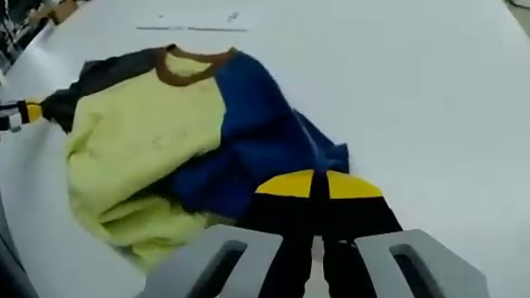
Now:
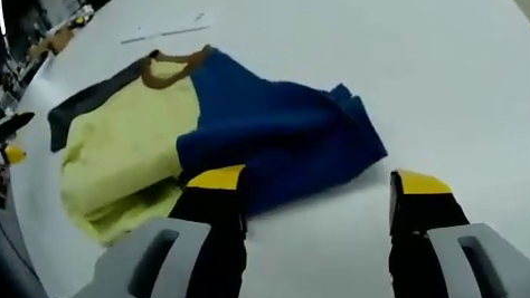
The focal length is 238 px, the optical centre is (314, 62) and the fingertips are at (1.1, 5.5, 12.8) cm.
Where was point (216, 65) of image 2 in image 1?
[241, 69]
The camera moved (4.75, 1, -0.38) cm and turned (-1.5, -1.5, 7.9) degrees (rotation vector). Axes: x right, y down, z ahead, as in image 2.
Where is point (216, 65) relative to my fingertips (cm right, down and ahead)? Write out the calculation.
In image 1: (241, 69)
Lens distortion: too large to triangulate
Depth by eye ≈ 24.7 cm
Right of the camera ≈ -10.8 cm
Down from the camera ≈ 0.3 cm
From the fingertips = (right, down, depth) − fingertips = (-10.8, 0.3, 24.7) − (1.1, 5.5, 12.8) = (-11.9, -5.2, 11.9) cm
Between the fingers? no
